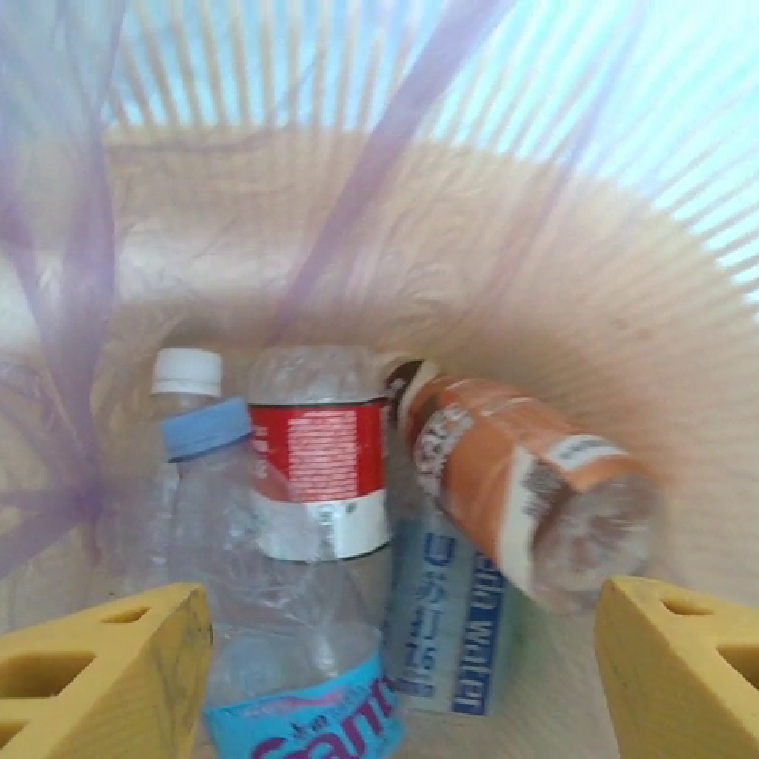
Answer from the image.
- If the arm adds an item to the right end of the row formed by the brown bottle located at x=524, y=492 and the red-labelled bottle located at x=315, y=460, which one does it go next to, the brown bottle located at x=524, y=492 or the red-labelled bottle located at x=315, y=460?
- the brown bottle
- Reading across the image the way English is read, which one comes earlier, the red-labelled bottle located at x=315, y=460 or the brown bottle located at x=524, y=492?
- the red-labelled bottle
